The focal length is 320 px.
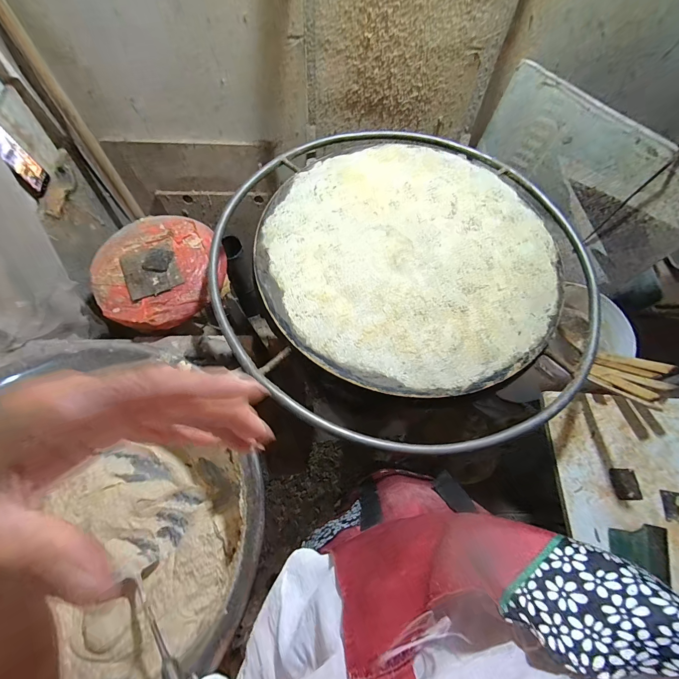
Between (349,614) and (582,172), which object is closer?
(349,614)

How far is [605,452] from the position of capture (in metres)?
0.71

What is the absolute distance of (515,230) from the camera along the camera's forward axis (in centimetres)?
71.5

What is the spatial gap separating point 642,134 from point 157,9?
112.2cm

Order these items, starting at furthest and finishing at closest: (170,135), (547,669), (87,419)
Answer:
(170,135), (547,669), (87,419)

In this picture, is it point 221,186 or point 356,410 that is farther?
point 356,410

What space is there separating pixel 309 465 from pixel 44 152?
1.27 metres

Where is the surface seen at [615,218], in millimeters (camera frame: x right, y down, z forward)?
(739, -324, 864)

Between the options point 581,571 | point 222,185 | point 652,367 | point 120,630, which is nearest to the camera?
point 581,571

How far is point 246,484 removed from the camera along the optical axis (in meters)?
0.53

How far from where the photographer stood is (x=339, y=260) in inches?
26.06

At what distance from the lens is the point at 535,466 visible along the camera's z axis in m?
1.16

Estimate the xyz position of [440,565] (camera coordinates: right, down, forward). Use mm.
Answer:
(63, 141, 201)

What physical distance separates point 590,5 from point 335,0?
1.953 ft

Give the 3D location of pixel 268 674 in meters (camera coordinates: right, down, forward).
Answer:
(-0.052, 0.249, 0.240)

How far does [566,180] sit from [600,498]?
817 millimetres

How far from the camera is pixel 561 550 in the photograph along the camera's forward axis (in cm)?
23.2

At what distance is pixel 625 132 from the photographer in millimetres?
753

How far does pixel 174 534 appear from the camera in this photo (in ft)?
2.09

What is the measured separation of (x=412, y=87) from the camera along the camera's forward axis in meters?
0.88

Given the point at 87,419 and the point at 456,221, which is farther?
the point at 456,221

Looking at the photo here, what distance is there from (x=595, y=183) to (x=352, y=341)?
825mm
